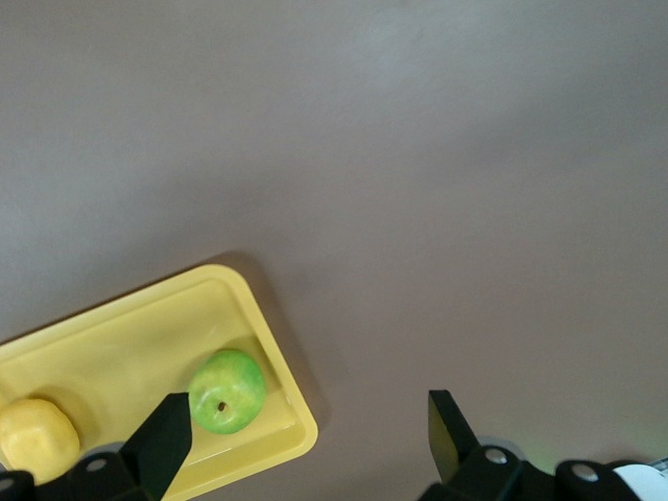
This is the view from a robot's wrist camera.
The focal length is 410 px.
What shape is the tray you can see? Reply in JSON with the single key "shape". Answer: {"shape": "rectangle with rounded corners"}
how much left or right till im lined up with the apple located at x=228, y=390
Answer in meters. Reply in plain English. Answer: Best guess: 0.095 m to the left.
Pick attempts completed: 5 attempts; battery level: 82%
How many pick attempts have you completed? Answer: 5 attempts
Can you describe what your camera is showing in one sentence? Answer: A yellow tray holding a green apple and a rounded yellow item sits on a plain grey surface, with two black gripper fingers at the bottom of the view.
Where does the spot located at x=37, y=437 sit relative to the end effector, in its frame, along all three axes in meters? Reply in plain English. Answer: Head 0.296 m to the left, 0.160 m down and 0.236 m forward.
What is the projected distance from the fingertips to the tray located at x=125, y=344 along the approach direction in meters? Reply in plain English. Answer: Looks like 0.276 m.
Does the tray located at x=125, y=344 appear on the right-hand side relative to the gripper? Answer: no
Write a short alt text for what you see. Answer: Black gripper fingers near a yellow tray with a green apple and a round yellow item.
